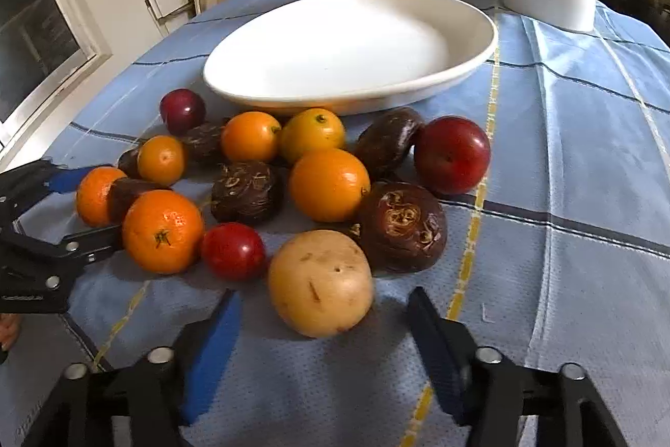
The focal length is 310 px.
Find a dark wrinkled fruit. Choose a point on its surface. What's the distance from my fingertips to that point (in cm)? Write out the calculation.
Where the fingertips would meet: at (329, 299), depth ≈ 12.9 cm
Dark wrinkled fruit: at (401, 231), depth ≈ 12.4 cm
Ahead = object depth - fingertip depth = 12.4 - 12.9 = -0.5 cm
Right of the fingertips ≈ 2.9 cm
Down from the fingertips ≈ -2.9 cm
Total distance = √(ahead² + right² + down²) = √((-0.5)² + 2.9² + (-2.9)²) = 4.1 cm
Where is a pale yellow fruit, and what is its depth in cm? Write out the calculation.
Position in the image: (319, 279)
Edge pixels: (307, 232), (333, 334)
Apparent span = √((333 - 307)² + (334 - 232)²) = 105 px
True span ≈ 4.0 cm
Depth = focal length · true span / apparent span = 310 · 4.0 / 105 = 11.8 cm
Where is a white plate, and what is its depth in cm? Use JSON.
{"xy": [365, 49], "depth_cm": 26.0}
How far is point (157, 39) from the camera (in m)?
1.188
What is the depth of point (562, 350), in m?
0.092
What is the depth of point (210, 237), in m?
0.139
